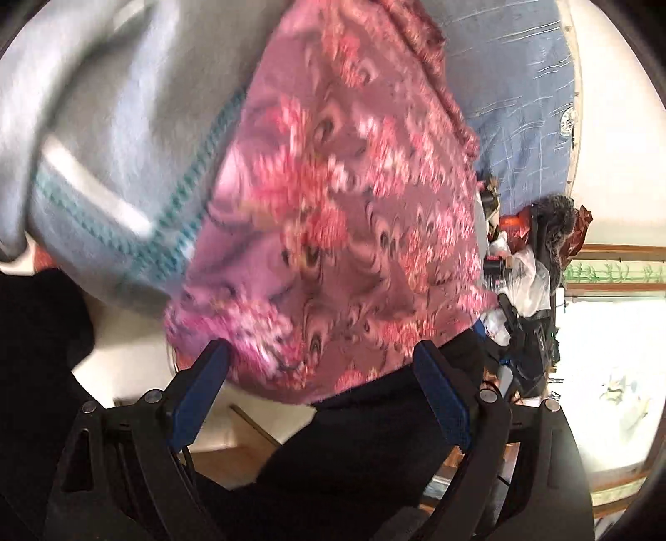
<question>Estimate the distance from the camera to point (200, 113). Use centimetres. Return JSON.</question>
<answer>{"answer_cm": 8.6}</answer>
<question>Estimate the distance from the camera to point (229, 79). Use centimetres. Return JSON.</question>
<answer>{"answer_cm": 8.8}</answer>
<question>Estimate the distance from the camera to point (206, 388). Use centimetres. Return JSON.</question>
<answer>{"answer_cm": 8.1}</answer>
<question>Estimate the distance from the camera to point (205, 93). Use centimetres. Return JSON.</question>
<answer>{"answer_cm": 8.4}</answer>
<question>Estimate the distance from the camera to point (506, 360). Use centimetres. Return JSON.</question>
<answer>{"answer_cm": 29.4}</answer>
<question>Estimate the distance from the camera to point (184, 79). Use centimetres. Return JSON.</question>
<answer>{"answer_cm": 7.5}</answer>
